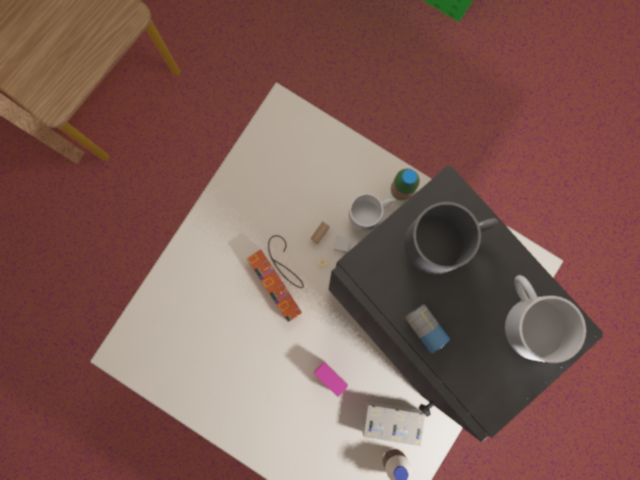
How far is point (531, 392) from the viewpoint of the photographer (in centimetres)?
101.0

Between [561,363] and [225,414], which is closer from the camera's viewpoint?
[561,363]

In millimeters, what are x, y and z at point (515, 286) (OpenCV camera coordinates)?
(273, 65, 1002)

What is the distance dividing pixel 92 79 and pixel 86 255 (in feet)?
2.166

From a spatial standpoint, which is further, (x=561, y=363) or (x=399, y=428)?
(x=399, y=428)

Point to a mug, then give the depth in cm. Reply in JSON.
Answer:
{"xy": [444, 238], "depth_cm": 103.1}

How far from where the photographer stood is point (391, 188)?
1.643 m

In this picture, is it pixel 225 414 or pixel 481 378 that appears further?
pixel 225 414

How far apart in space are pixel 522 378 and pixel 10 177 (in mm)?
1989

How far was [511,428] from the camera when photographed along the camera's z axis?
2329mm

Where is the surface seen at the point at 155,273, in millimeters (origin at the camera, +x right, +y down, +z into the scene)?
(-378, 77, 1648)

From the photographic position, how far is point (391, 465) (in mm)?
1484

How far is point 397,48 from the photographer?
2.475 m

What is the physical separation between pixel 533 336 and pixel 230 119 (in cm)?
165.1

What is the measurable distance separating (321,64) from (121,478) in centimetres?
152.8

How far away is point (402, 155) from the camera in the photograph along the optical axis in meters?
2.432

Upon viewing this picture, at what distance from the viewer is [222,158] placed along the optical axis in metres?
2.433

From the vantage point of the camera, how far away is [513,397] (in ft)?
3.310
